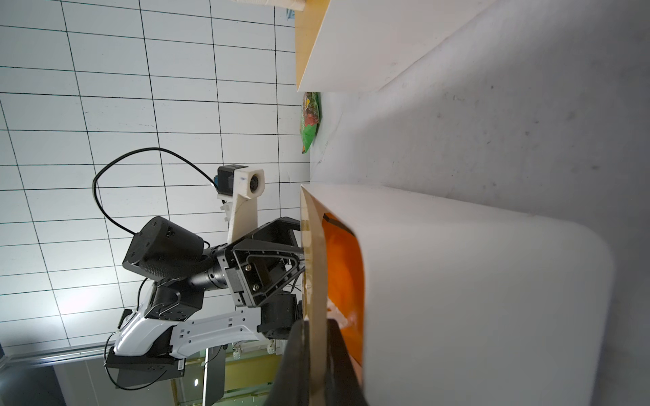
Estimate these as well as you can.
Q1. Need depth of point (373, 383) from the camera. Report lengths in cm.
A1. 6.6 centimeters

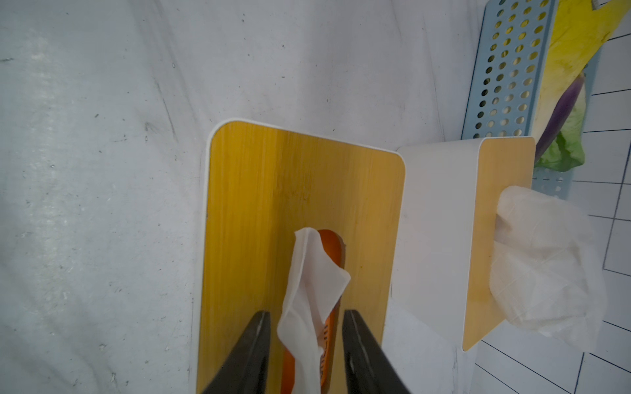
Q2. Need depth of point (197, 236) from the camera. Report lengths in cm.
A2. 18.3 centimeters

